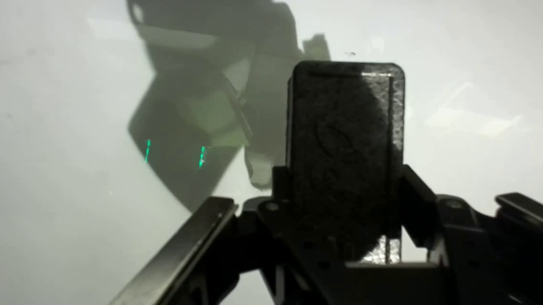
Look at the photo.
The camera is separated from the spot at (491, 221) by 12 centimetres.
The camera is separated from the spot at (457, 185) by 38 centimetres.
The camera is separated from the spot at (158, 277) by 9 centimetres.
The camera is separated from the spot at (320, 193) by 15 centimetres.
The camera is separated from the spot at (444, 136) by 38 centimetres.
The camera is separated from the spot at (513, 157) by 38 centimetres.
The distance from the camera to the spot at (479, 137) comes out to 38 centimetres.
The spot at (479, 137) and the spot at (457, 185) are 6 centimetres apart.
